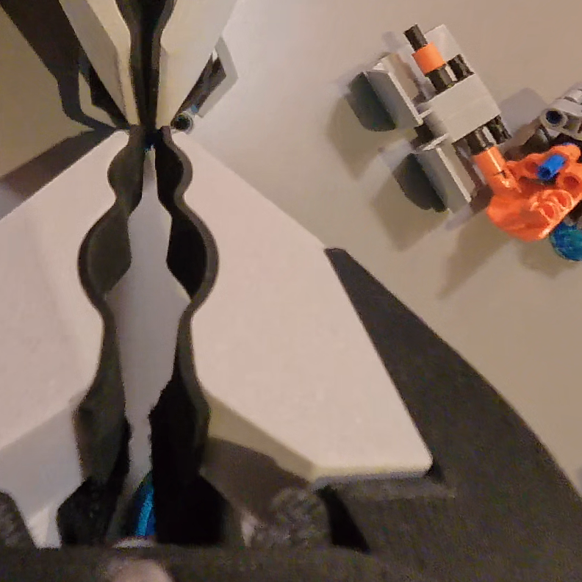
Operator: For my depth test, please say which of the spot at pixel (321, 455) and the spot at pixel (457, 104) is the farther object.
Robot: The spot at pixel (457, 104)
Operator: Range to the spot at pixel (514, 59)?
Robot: 9.3 inches
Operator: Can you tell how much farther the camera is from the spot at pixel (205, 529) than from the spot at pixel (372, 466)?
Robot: 3.8 inches
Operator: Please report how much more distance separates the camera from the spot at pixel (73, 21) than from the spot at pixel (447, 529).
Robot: 1.9 inches
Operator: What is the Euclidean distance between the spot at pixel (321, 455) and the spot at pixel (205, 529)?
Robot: 4.4 inches
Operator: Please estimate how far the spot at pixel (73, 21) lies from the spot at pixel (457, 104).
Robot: 5.2 inches
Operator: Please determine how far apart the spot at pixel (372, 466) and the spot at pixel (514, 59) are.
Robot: 8.2 inches
